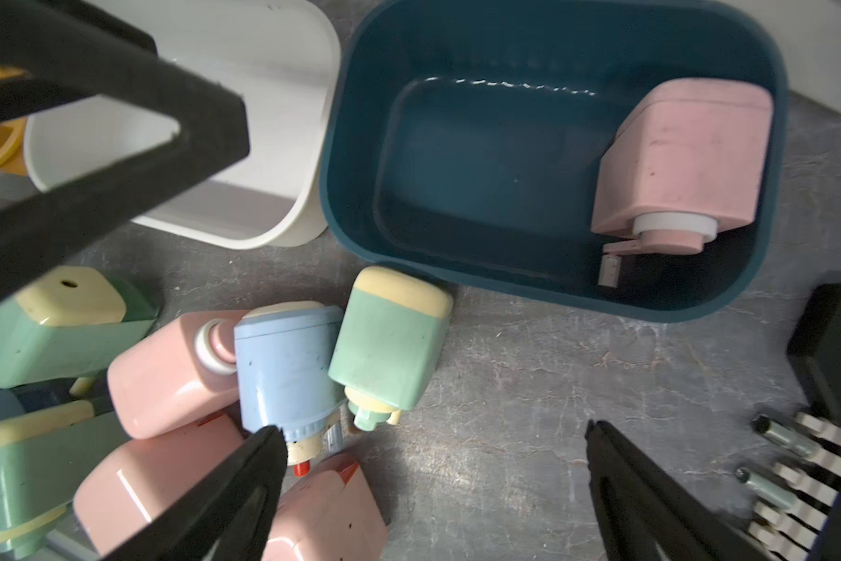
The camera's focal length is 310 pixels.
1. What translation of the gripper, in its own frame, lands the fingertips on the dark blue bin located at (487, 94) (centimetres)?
4.1 centimeters right / 9.4 centimeters up / 21.6 centimeters forward
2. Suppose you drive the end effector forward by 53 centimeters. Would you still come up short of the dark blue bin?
no
